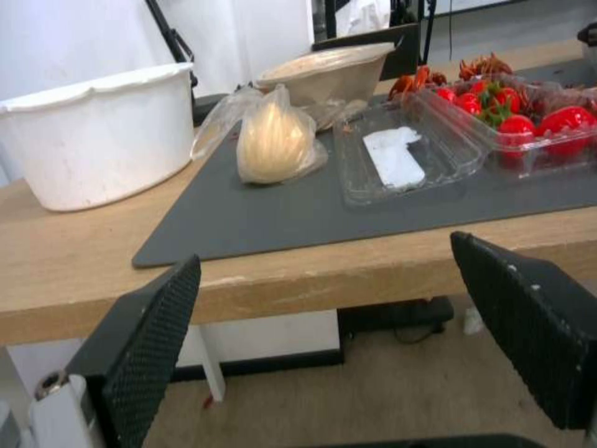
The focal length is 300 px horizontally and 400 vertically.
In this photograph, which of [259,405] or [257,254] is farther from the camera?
[259,405]

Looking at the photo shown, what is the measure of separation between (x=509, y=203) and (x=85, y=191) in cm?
39.4

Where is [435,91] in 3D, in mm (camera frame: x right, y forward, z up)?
(169, 369, 127)

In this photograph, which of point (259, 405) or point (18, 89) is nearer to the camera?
point (18, 89)

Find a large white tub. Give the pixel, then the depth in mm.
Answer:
[99,136], 305 mm

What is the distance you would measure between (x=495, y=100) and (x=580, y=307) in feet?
0.917

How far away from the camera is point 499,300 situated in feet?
0.301

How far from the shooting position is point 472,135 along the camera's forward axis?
9.63 inches

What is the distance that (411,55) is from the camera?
2.141 ft

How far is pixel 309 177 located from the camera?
11.75 inches

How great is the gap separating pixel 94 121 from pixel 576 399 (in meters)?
0.367

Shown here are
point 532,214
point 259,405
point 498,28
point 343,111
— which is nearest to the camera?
point 532,214

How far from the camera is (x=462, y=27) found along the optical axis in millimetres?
2427

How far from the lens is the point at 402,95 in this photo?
1.265ft

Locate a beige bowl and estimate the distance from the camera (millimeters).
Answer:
[327, 72], 356 millimeters

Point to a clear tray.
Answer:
[405,155]

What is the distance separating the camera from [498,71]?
380 mm

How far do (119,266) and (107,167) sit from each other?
0.128 metres

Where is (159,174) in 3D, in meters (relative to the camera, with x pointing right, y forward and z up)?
(-0.166, 0.361, 0.049)

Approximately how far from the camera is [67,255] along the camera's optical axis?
0.264 metres
